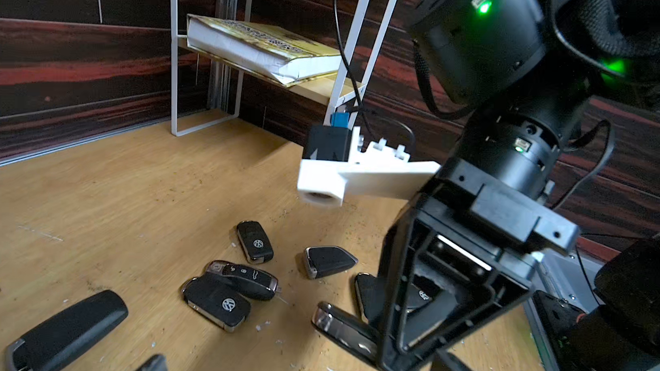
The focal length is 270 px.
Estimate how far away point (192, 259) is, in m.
0.314
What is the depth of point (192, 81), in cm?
64.5
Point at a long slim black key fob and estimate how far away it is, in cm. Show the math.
Location: (66, 339)
Edge pixels: (51, 316), (79, 357)
Apparent span = sqrt((79 - 51)^2 + (357 - 316)^2) = 50 px
Actual span: about 4.0 cm
Depth = focal length * actual span / apparent span = 270 * 4.0 / 50 = 21.6 cm
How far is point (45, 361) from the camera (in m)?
0.194
